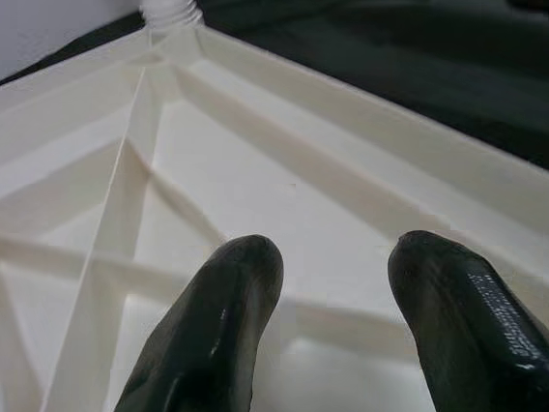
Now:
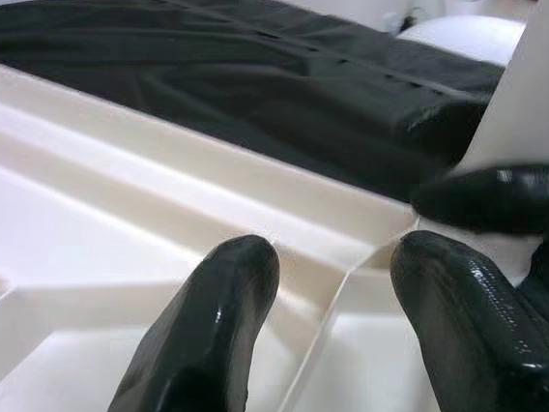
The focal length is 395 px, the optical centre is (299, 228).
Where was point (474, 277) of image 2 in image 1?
on the gripper
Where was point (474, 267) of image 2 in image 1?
on the gripper
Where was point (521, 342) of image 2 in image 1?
on the gripper
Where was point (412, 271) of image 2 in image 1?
on the gripper
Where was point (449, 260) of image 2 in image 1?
on the gripper
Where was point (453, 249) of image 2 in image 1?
on the gripper
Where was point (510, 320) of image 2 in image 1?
on the gripper
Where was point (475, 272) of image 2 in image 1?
on the gripper
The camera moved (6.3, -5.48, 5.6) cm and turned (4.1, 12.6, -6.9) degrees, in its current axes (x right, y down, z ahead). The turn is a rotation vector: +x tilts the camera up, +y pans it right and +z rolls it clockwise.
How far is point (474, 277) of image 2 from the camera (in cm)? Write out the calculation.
Match in image 1: it moves with the camera, so can't triangulate
Depth ~ 6.9 cm
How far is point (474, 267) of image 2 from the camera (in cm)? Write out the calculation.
Match in image 1: it moves with the camera, so can't triangulate
Depth ~ 7.1 cm
